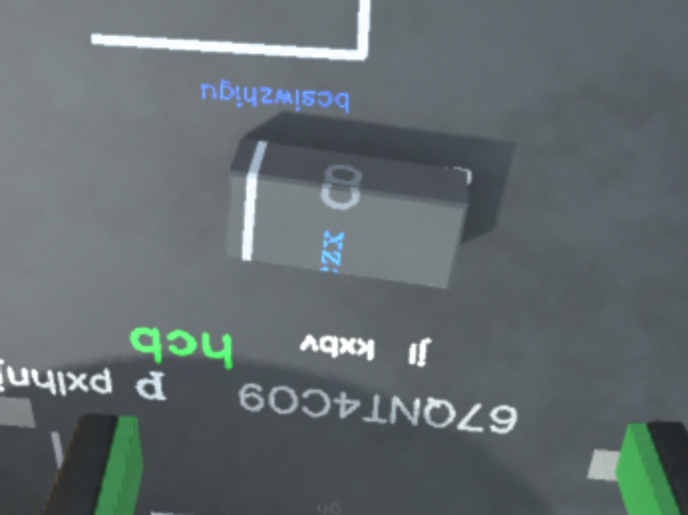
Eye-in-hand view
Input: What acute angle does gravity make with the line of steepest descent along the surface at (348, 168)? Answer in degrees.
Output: 0
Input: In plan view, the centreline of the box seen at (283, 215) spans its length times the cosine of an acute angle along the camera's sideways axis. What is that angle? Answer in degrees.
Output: 7
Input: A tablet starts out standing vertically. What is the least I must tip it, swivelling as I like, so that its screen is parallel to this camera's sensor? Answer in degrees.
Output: 53
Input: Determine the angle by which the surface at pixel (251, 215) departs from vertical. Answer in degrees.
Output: 90
